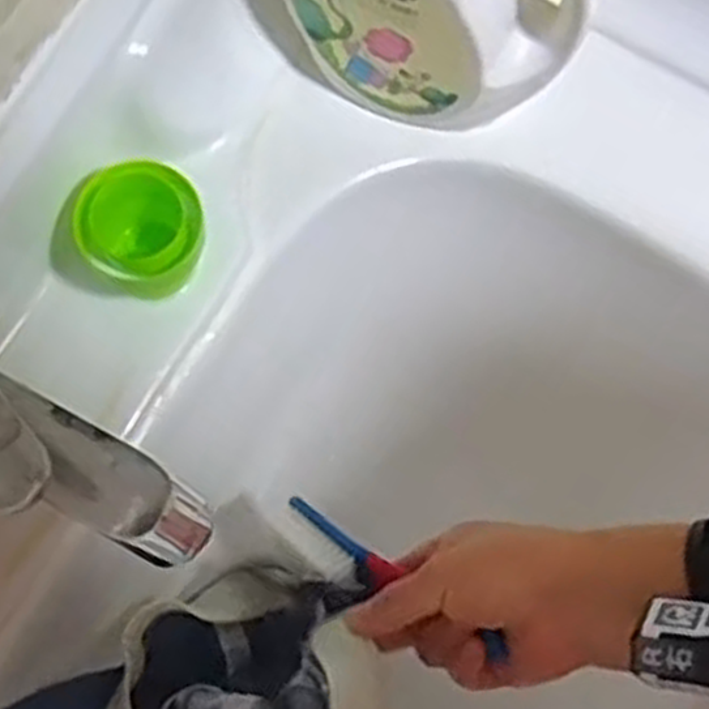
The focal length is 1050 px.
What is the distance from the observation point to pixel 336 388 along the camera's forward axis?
0.668m

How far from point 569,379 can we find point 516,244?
89 millimetres

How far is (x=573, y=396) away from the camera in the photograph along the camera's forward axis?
2.083ft

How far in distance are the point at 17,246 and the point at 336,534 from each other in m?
0.218

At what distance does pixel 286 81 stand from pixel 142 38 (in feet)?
0.279

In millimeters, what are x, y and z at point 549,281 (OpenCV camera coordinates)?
(108, -40, 607)

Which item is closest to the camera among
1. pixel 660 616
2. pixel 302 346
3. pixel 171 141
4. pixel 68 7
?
pixel 660 616

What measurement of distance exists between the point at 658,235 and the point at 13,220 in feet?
1.087

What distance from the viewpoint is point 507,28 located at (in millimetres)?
524

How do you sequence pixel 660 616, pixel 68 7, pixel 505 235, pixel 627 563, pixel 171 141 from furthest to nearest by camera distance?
1. pixel 505 235
2. pixel 171 141
3. pixel 68 7
4. pixel 627 563
5. pixel 660 616

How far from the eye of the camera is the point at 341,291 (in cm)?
64.5

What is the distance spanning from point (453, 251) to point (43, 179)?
23.5cm

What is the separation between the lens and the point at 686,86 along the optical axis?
58.7 cm

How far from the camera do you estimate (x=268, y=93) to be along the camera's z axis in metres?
0.568

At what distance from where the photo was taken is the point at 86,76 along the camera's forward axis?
0.503 meters

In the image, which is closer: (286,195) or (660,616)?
(660,616)

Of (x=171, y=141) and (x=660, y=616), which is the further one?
(x=171, y=141)

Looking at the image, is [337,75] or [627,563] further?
[337,75]

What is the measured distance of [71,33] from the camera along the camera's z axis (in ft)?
1.607

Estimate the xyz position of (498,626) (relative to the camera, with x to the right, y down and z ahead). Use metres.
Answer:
(0.062, 0.118, 0.451)

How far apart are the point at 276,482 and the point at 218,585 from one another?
11.4 cm

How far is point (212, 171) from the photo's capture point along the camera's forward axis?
1.808 feet

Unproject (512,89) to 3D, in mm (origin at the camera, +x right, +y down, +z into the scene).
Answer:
(76, -129, 538)
